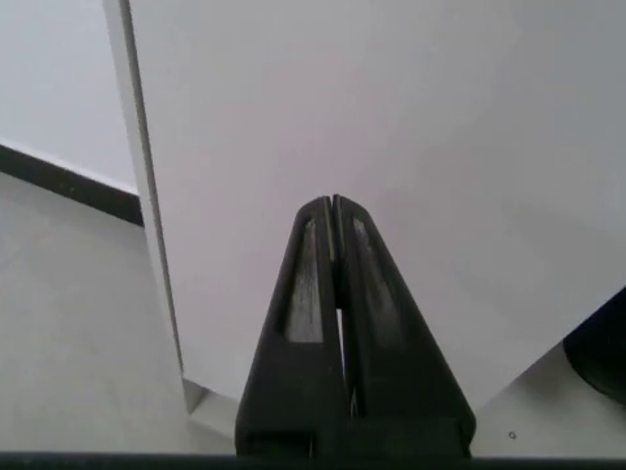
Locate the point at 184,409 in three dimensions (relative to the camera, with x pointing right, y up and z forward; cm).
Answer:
(-19.5, -26.3, 64.5)

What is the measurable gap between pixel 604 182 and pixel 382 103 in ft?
0.355

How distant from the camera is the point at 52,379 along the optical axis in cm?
64.6

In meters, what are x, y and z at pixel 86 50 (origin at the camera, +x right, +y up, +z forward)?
(-0.338, 0.275, 0.629)

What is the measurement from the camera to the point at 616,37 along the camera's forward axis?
0.533ft

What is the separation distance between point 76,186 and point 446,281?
79.5cm

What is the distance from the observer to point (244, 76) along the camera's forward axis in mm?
219

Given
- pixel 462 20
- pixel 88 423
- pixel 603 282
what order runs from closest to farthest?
pixel 462 20, pixel 603 282, pixel 88 423

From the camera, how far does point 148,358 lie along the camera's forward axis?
68.6 centimetres

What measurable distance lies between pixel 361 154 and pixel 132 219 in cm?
71.9

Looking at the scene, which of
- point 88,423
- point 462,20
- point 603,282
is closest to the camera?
point 462,20

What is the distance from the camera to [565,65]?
6.84 inches

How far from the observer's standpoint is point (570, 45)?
16.8 centimetres

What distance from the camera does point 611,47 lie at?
0.165 m

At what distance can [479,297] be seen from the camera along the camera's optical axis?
27.5cm

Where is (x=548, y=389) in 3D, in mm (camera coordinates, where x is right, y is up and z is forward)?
(314, -207, 582)

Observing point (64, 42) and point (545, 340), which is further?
point (64, 42)

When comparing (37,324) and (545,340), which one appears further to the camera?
(37,324)

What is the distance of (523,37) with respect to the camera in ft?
0.562

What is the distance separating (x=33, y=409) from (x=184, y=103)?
60.2 cm

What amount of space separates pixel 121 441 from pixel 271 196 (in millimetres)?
524

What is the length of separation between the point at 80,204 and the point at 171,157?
707mm
